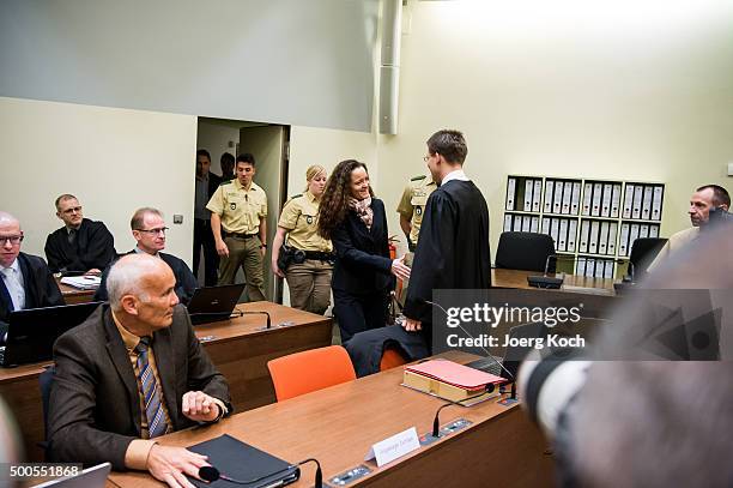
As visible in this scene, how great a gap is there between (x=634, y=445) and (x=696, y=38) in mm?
6927

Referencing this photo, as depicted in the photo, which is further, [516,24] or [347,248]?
[516,24]

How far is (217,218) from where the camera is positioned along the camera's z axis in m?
6.09

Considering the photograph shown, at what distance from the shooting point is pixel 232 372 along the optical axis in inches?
131

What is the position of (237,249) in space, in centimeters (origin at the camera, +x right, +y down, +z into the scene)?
(-128, 6, 621)

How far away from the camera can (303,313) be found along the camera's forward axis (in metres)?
3.93

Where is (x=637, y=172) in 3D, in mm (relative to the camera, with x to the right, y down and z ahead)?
(2863, -759, 6594)

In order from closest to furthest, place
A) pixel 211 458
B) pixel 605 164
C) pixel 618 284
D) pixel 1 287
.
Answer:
pixel 211 458
pixel 1 287
pixel 618 284
pixel 605 164

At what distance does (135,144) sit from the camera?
561 centimetres

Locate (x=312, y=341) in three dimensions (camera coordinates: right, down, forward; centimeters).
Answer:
(-33, 58, 374)

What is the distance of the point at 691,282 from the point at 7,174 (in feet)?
17.5

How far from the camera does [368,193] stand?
3877mm

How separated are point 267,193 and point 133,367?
525 cm

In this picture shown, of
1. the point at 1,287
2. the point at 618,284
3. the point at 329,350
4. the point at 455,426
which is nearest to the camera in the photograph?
the point at 455,426

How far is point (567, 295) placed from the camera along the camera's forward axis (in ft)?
14.1

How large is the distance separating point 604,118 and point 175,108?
14.5 feet

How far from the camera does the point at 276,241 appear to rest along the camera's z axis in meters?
5.39

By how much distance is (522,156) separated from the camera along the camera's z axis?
23.4 feet

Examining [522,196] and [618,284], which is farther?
[522,196]

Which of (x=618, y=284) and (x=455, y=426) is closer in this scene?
(x=455, y=426)

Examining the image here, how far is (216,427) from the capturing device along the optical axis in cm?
201

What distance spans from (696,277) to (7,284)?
3.60 meters

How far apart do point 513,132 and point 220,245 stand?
354 centimetres
